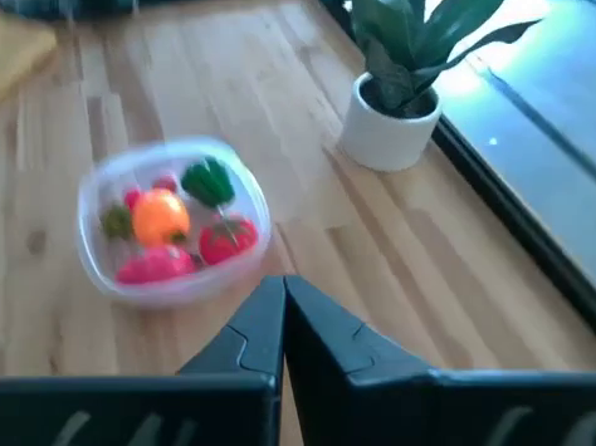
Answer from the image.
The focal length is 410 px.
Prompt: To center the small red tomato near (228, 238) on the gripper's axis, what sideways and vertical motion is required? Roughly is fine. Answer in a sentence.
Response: Move the gripper 26 mm to the left and 90 mm down.

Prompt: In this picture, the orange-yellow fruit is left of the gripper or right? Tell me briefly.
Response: Left, that's it.

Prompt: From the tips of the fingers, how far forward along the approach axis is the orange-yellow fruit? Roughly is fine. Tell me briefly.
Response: The orange-yellow fruit is 266 mm ahead.

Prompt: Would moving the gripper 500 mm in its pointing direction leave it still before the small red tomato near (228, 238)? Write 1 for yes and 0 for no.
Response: 0

